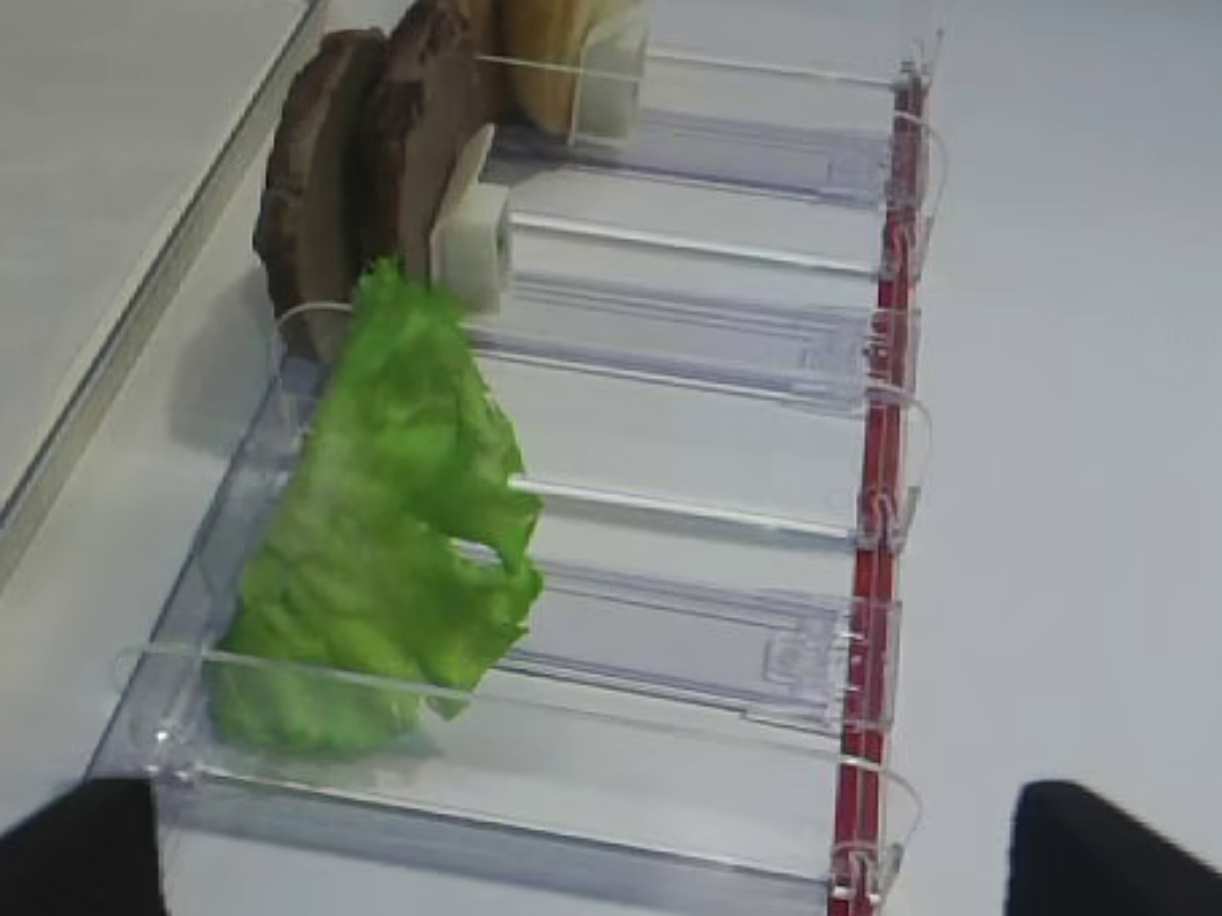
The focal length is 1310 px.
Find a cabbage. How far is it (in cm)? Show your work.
Pixel: (382, 519)
Edges: (285, 488), (543, 589)
Size in the image = sqrt((543 - 285)^2 + (589 - 488)^2) = 277 px
Actual size ≈ 6.6 cm
Depth = focal length * actual size / size in the image = 1310 * 6.6 / 277 = 31.2 cm
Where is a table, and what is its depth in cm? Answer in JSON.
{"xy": [1180, 509], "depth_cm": 38.2}
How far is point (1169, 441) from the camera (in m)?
0.399
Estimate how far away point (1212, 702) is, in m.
0.343
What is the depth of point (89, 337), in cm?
40.6
